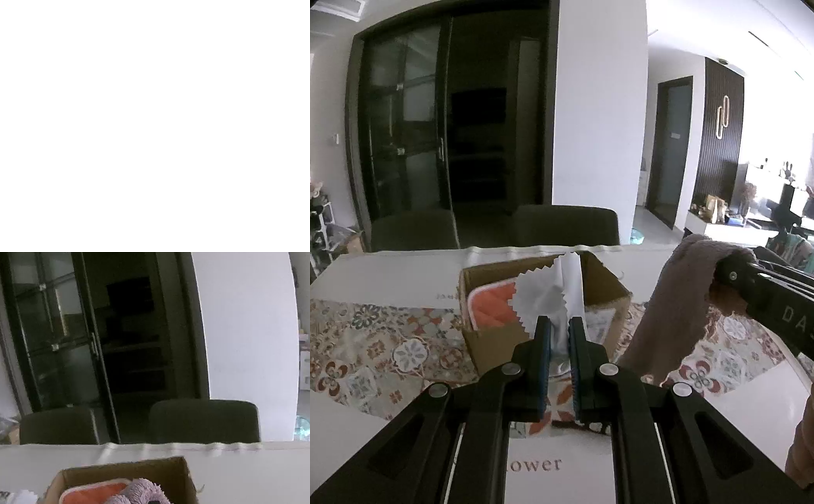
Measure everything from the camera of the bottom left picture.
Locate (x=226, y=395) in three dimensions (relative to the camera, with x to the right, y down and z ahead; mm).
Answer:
(459, 96, 1522)

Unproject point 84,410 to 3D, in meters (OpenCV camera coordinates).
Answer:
(-0.263, 0.114, 0.880)

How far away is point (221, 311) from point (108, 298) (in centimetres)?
80.3

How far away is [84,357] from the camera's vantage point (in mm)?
1792

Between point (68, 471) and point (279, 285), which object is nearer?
point (68, 471)

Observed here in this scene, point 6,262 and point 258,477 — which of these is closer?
point 258,477

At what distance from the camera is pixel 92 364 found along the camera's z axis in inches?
70.31

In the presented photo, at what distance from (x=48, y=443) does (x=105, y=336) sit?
1078 mm

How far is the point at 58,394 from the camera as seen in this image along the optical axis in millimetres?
1950

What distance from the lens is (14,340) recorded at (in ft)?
6.03

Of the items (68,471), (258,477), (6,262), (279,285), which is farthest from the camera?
(6,262)

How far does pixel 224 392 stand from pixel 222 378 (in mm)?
96

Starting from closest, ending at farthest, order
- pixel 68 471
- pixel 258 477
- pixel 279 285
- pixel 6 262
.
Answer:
pixel 68 471
pixel 258 477
pixel 279 285
pixel 6 262

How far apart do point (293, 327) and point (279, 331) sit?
0.10 metres

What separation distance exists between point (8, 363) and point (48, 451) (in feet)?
4.46

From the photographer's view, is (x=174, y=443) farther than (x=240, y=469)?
Yes

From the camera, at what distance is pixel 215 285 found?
4.484 ft

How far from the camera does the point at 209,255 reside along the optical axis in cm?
132.5

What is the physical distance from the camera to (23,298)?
176.3 cm

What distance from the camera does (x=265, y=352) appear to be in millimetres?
1404

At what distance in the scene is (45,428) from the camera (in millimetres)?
904

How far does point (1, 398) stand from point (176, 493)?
81.95 inches

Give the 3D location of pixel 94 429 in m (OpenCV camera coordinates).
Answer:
(-0.221, 0.186, 0.867)
